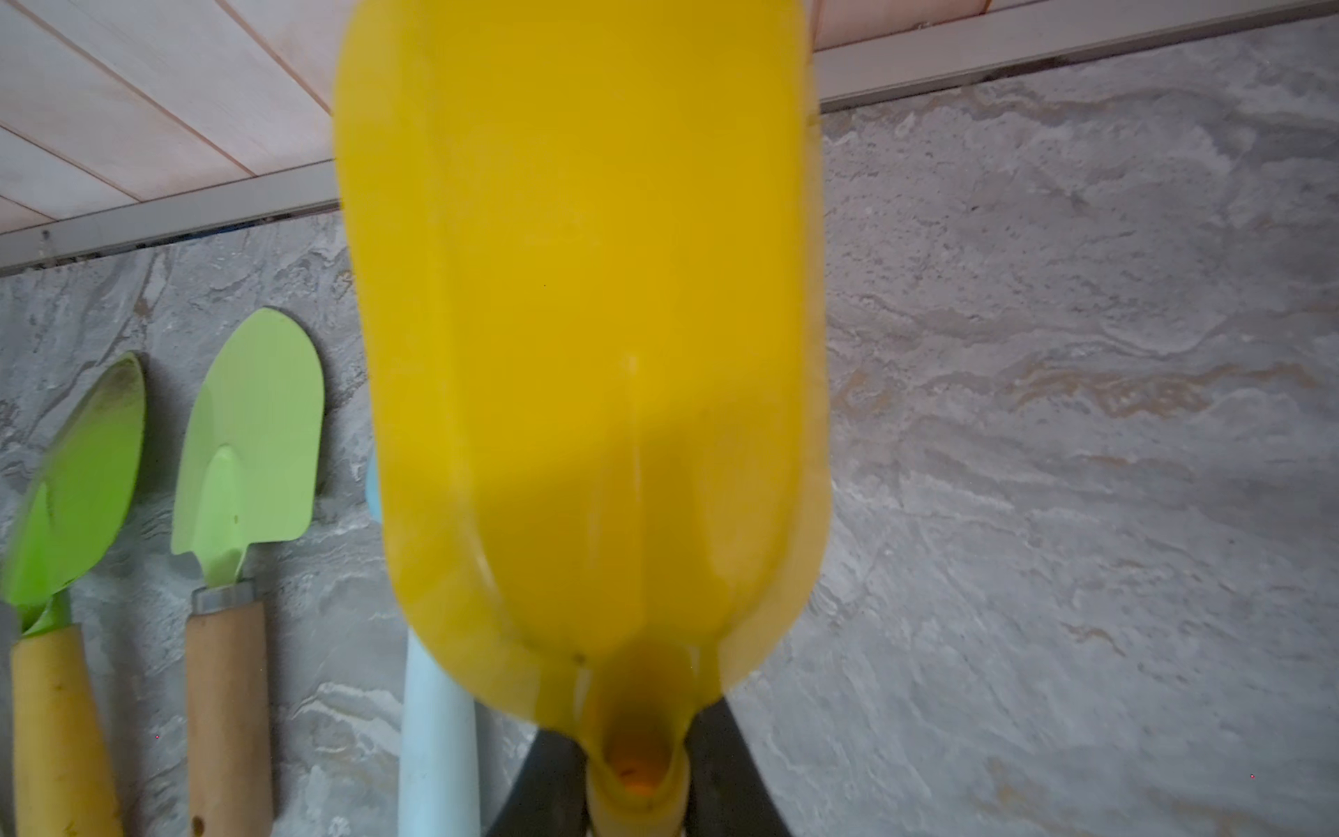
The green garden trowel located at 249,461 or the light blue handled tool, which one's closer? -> The light blue handled tool
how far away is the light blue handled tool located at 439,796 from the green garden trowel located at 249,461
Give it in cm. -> 13.4cm
